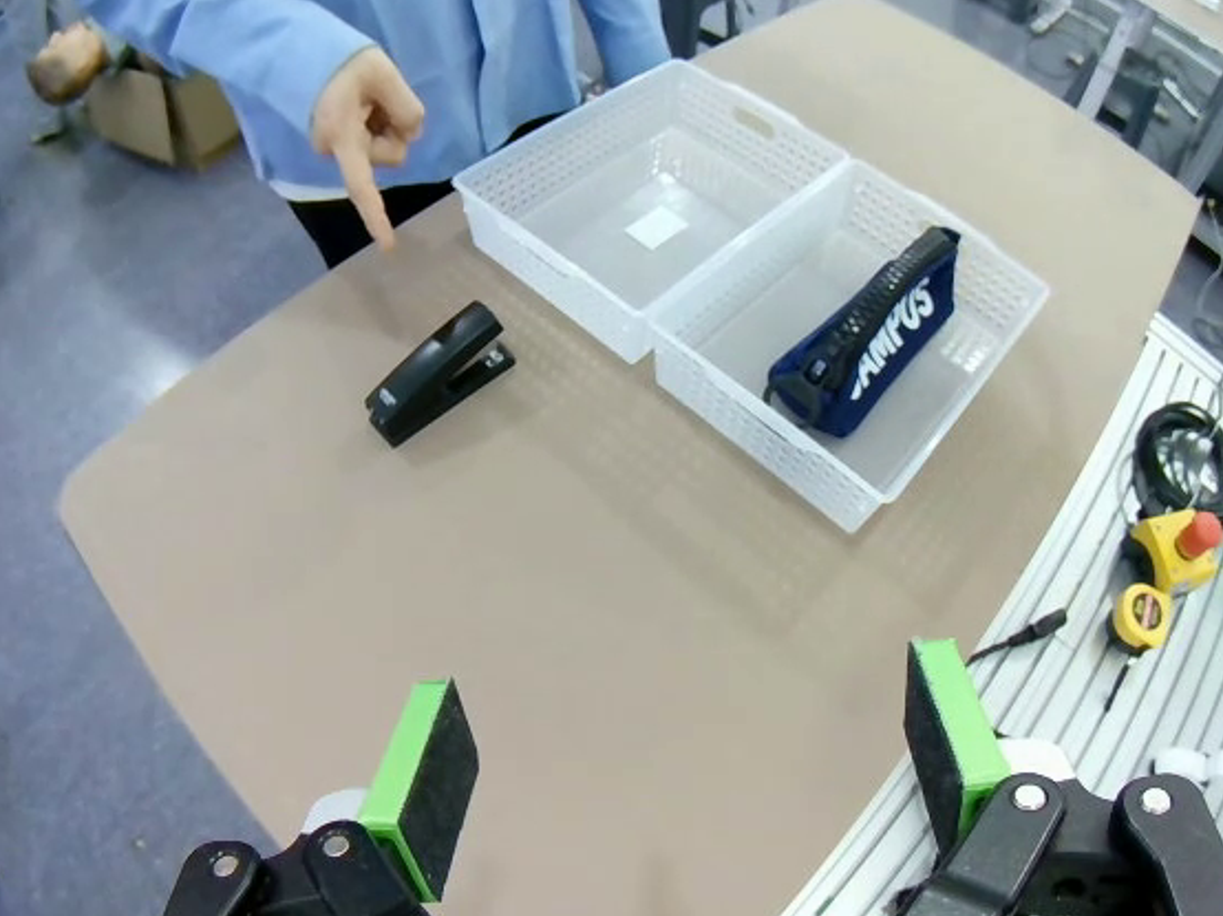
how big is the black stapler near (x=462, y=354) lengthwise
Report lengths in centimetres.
12 cm
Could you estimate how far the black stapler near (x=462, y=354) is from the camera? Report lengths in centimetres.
56 cm
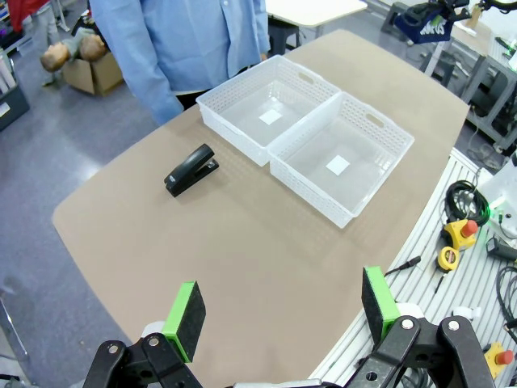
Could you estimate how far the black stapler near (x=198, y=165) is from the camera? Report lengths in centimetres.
57 cm
